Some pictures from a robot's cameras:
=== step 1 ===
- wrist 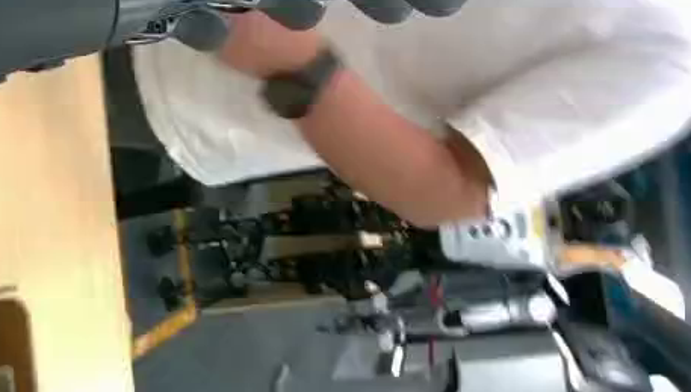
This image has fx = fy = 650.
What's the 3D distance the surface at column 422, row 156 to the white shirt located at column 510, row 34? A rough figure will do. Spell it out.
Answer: sixteen centimetres
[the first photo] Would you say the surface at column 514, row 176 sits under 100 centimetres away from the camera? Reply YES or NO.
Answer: YES
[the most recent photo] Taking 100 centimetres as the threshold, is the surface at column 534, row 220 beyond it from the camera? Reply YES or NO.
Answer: YES
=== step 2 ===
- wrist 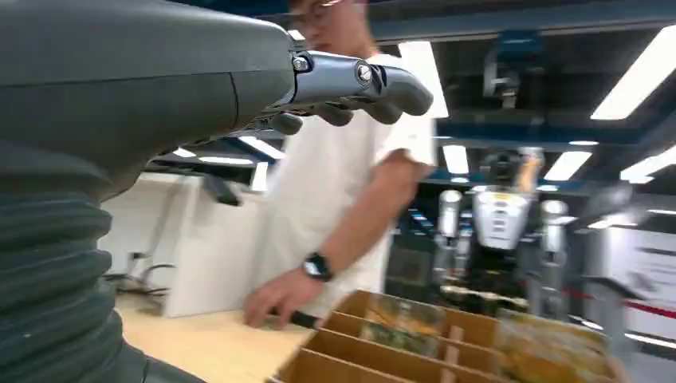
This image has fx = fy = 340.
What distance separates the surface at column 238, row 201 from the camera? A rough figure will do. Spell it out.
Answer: sixty-eight centimetres
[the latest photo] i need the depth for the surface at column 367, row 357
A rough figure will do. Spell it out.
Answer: twenty-four centimetres
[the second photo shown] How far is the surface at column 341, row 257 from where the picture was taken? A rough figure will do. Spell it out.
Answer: seventy centimetres
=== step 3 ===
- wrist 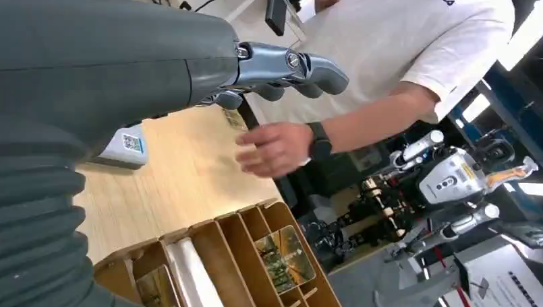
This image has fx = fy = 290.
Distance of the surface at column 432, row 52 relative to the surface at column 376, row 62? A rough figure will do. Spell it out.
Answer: twelve centimetres
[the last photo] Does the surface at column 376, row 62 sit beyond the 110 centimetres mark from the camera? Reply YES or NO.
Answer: NO
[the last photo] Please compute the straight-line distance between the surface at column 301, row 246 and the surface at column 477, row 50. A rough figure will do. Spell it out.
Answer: sixty-one centimetres
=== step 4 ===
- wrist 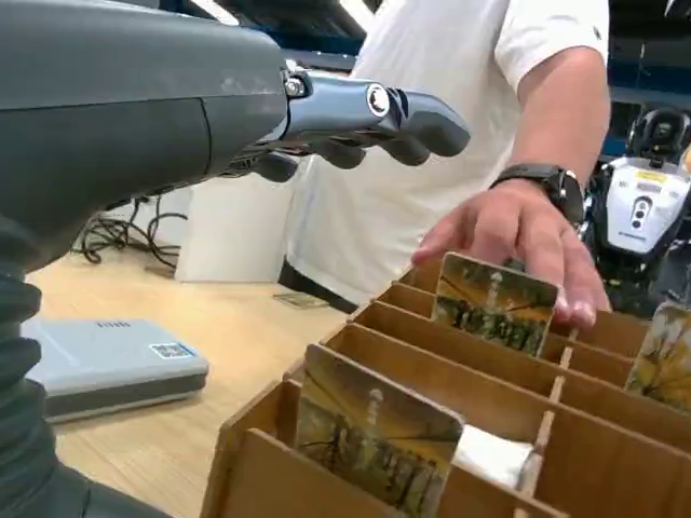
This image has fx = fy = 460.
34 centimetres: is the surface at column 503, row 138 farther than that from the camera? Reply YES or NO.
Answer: YES
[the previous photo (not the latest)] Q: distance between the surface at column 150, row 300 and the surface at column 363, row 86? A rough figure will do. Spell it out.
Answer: sixty-six centimetres
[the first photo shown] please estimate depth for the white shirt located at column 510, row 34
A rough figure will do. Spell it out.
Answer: sixty-five centimetres
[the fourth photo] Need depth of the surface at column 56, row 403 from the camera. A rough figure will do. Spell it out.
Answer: twenty-five centimetres
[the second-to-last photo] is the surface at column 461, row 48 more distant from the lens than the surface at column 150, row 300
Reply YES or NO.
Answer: YES
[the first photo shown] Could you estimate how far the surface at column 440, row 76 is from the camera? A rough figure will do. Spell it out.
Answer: sixty-seven centimetres
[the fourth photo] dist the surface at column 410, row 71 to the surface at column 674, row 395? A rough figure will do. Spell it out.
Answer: sixty-five centimetres
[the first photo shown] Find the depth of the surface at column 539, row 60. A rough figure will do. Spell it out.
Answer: sixty-five centimetres
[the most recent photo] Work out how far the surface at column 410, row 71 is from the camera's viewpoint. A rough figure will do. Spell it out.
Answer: seventy-three centimetres
